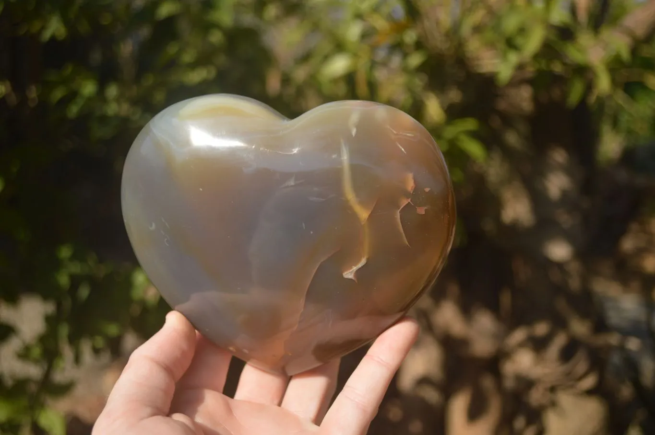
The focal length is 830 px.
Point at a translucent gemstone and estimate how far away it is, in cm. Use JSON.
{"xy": [287, 222], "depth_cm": 30.5}
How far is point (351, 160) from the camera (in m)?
0.30
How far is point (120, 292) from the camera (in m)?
0.38
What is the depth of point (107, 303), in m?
0.38
